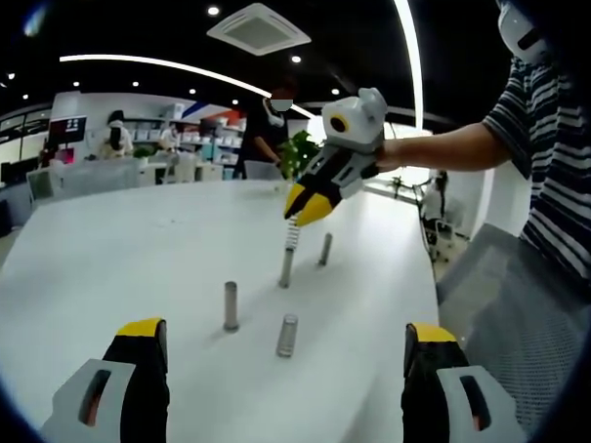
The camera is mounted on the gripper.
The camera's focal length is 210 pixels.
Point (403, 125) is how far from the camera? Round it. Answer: roughly 14 ft
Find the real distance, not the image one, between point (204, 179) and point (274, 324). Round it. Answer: roughly 10 ft
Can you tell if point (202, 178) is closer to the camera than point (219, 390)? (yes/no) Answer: no
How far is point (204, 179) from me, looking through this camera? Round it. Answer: roughly 9 ft
